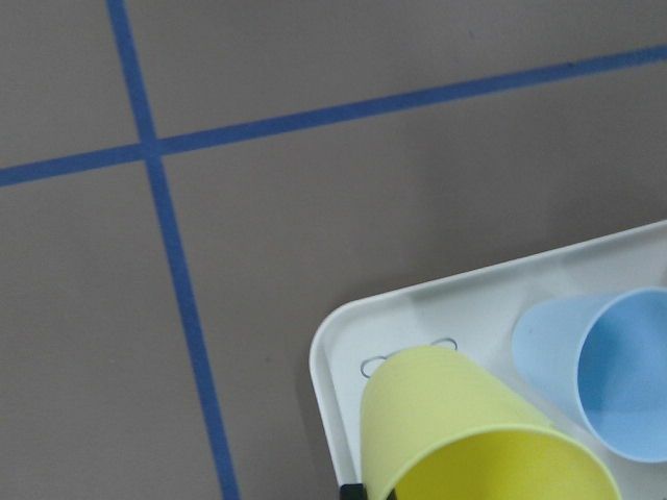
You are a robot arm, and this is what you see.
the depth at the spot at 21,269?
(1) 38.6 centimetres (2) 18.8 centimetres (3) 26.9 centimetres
3

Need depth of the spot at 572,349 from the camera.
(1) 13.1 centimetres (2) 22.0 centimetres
2

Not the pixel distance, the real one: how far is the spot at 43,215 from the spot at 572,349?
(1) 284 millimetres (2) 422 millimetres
1

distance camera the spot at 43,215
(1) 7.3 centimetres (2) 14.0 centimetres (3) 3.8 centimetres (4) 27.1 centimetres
4

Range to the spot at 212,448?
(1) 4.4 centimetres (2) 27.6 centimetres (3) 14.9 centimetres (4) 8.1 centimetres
2

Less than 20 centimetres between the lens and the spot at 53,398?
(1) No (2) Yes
1

